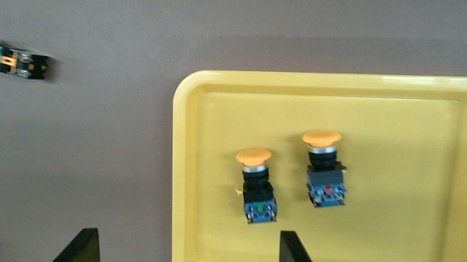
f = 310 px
Is the yellow-orange cap at pixel column 251, row 156 further left than the gripper is? Reply YES or NO.
Answer:
NO.
How far forward is the yellow-orange cap at pixel column 251, row 156, measured from the fingertips along where the gripper points (metres)? Tell me briefly.
Answer:
0.175m from the fingertips.
